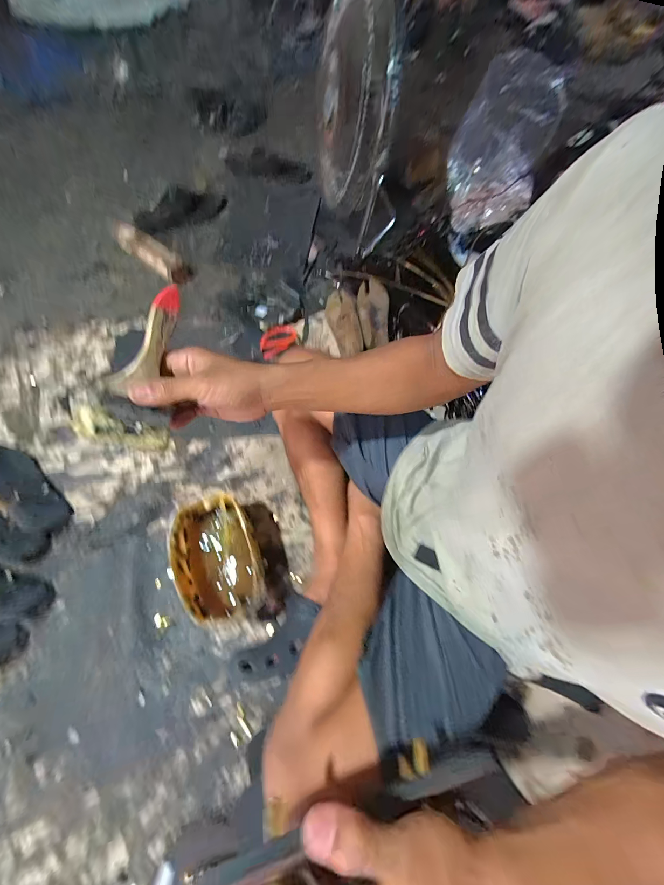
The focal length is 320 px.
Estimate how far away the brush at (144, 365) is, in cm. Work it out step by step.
Edges: (169, 284), (157, 452)
True span parallel to the image plane ≈ 16.7 cm
Span in pixels = √((169 - 157)² + (452 - 284)²) = 168 px
Distance from the camera = focal length × true span / span in pixels = 320 × 16.7 / 168 = 31.8 cm
